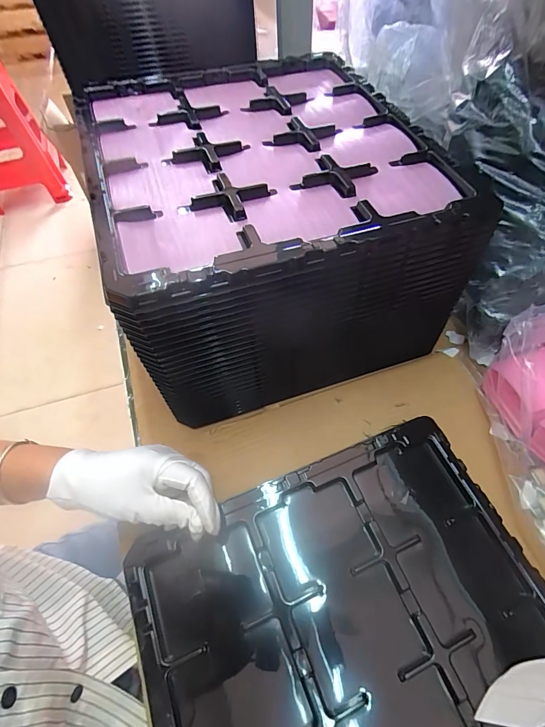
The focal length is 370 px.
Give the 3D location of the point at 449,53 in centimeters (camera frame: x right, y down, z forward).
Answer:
(24.1, -41.6, 50.7)

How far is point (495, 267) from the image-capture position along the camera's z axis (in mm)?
405

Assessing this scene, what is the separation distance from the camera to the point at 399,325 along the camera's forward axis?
1.335ft

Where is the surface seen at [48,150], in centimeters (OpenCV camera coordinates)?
(-101.0, -95.6, 179.1)

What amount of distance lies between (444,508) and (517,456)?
113 mm

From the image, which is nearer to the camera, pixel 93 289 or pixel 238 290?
pixel 238 290

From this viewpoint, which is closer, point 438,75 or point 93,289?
point 438,75

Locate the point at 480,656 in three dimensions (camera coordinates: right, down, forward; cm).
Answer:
(17.2, 24.2, 27.8)

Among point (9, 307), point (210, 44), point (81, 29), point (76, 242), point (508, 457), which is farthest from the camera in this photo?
point (76, 242)

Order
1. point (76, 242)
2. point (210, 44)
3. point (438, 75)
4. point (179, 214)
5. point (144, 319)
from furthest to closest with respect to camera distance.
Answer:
point (76, 242) > point (210, 44) > point (438, 75) > point (179, 214) > point (144, 319)

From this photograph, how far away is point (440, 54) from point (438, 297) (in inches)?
14.60

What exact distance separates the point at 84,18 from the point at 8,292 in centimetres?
134.2

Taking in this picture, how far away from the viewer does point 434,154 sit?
0.374 meters

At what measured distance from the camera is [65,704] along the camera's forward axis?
11.79 inches

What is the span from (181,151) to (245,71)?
179 millimetres

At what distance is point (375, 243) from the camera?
29.7cm

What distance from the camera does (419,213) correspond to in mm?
317

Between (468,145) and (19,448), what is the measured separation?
0.576 m

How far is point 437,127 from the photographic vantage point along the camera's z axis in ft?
1.683

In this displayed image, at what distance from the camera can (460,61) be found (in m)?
0.480

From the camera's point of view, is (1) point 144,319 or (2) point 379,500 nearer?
(1) point 144,319

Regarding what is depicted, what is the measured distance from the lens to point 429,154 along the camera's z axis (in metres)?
0.372

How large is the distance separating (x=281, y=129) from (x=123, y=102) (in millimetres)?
191
